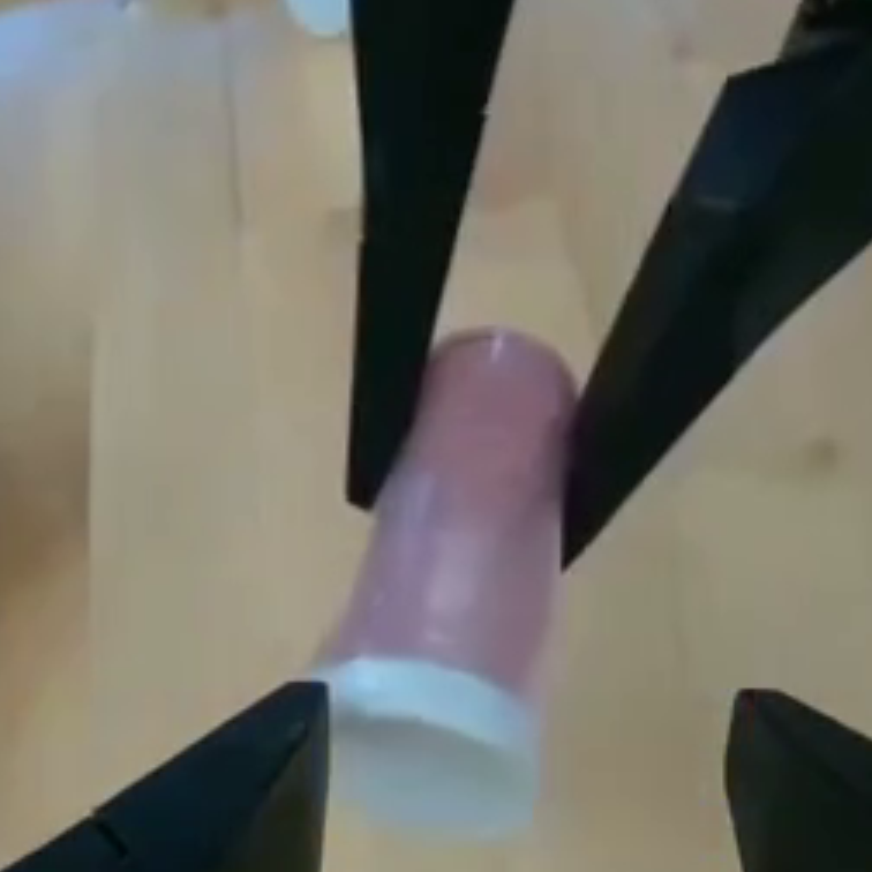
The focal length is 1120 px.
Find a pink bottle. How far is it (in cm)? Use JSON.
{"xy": [434, 655], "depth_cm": 11.5}
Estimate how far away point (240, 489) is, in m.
0.29
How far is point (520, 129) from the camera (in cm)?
33.5
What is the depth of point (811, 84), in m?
0.13
